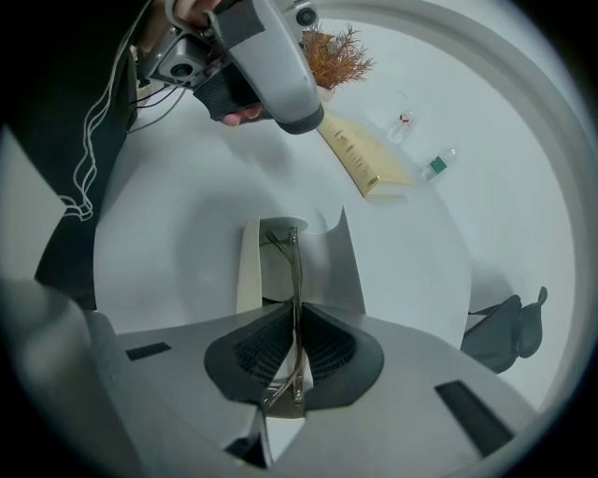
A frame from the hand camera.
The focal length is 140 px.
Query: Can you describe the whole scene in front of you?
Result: I am looking down through a round, wide-angle view at a white table, with my dark gripper fingers near the bottom of the view. Another handheld gripper reaches in from the upper left, and various objects are spread around the tabletop. A black chair stands off to the right on a pale floor.
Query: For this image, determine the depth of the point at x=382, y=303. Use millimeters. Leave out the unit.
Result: 158
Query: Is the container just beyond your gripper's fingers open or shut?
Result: It is open.
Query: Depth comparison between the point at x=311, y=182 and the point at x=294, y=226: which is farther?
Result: point at x=311, y=182
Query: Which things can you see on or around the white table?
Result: I can see glasses, an open case, a yellow box or book, two clear bottles, a plant with orange-brown leaves, another handheld gripper and a black chair.
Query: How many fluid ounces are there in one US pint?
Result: 16 fluid ounces
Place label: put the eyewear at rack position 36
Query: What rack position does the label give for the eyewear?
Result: Position 36
